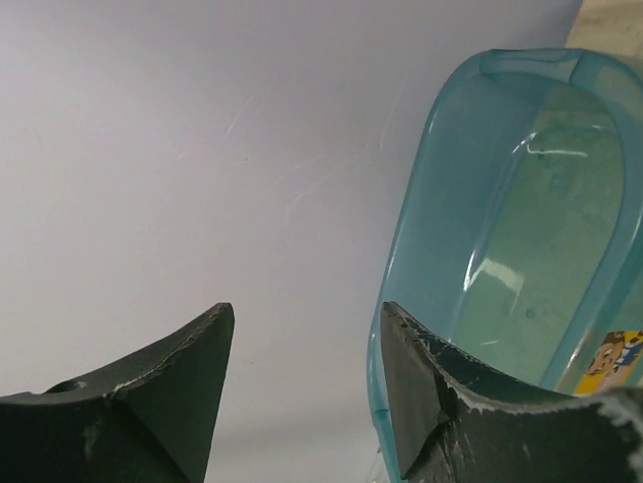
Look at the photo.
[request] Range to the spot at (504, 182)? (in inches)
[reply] 14.5 inches
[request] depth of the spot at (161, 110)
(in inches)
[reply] 13.7 inches
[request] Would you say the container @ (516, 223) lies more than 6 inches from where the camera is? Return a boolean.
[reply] True
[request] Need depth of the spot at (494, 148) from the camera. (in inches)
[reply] 15.1 inches
